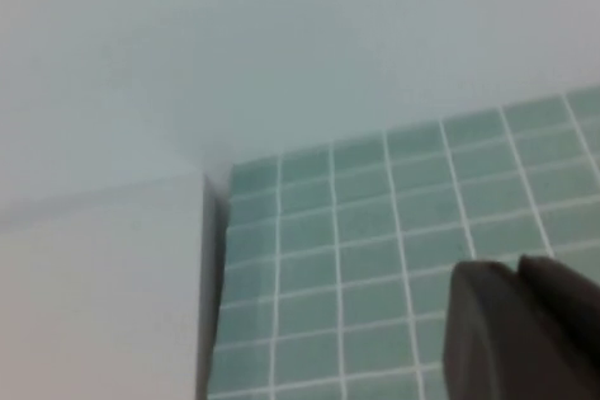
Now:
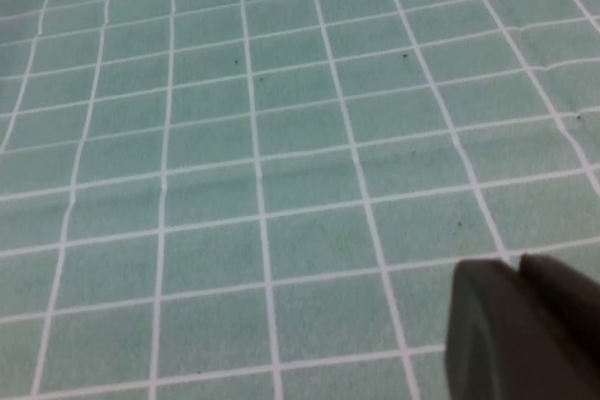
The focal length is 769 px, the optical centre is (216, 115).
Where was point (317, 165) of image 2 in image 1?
hidden
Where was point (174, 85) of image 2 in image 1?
[408, 272]
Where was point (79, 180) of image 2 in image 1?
[346, 371]
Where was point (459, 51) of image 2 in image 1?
out of view
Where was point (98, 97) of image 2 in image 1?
[343, 281]
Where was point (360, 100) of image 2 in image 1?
hidden
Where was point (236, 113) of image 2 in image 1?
hidden
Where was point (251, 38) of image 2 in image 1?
[470, 220]
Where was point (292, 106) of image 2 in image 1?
hidden
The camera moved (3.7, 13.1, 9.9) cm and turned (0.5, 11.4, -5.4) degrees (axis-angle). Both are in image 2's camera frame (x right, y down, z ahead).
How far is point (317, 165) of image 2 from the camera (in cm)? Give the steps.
Same point in image 1: hidden, so can't triangulate
Depth by eye ≈ 35.5 cm
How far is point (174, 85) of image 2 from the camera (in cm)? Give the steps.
Same point in image 1: (408, 272)
Lens distortion: small
Corrected for the turn = (408, 272) rotated by (-0.5, -11.4, 5.4) degrees = (236, 285)
Shift in y = 285 - 85 = 200 px
Pixels from centre = 285 - 115 = 170 px
Depth = (focal length · move down - pixels from centre · move ahead) / shift = (769 · 13.1 - 170 · 9.9) / 200 = (10073.9 - 1683) / 200 = 8390.9 / 200 = 42.0 cm
